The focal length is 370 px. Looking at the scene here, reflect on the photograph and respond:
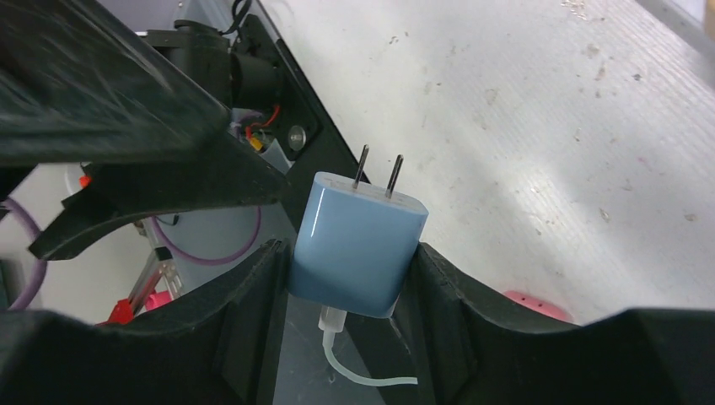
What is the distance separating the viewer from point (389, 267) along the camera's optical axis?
0.127 m

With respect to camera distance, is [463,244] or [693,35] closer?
[693,35]

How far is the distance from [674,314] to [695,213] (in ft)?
0.862

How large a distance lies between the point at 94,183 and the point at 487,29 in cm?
29.1

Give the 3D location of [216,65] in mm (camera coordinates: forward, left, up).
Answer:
(359, 137, 134)

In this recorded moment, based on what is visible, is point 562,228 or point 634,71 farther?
point 562,228

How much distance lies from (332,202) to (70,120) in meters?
0.072

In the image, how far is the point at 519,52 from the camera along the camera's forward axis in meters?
0.279

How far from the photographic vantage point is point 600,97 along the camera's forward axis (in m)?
0.249

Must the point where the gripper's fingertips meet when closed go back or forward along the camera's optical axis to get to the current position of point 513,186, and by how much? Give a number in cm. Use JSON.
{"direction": "forward", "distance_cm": 14.4}

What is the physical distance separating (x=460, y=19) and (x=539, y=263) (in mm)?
210

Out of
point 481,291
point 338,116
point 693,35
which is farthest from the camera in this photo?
point 338,116

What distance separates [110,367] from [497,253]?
303 millimetres

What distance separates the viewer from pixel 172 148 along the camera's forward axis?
8.1cm

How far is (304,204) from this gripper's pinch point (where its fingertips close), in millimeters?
310

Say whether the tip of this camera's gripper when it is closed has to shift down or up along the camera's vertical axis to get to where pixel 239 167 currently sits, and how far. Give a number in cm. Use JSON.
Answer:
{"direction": "up", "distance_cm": 3.4}

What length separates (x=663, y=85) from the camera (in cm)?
22.7

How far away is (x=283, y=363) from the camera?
526mm

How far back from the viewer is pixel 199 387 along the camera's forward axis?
0.212ft

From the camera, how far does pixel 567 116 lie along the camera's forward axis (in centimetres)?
26.3

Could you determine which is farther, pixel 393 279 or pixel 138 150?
pixel 393 279

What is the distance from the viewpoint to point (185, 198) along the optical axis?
167 mm

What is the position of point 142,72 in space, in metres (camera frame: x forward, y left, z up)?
(0.078, 0.046, 0.028)

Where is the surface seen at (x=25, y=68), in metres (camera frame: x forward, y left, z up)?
(0.078, 0.071, 0.029)

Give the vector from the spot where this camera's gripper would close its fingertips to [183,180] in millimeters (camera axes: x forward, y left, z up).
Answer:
(19, 76, 28)

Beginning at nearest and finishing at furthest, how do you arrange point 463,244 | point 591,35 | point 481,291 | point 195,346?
point 195,346 < point 481,291 < point 591,35 < point 463,244

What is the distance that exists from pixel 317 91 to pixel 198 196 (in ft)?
0.940
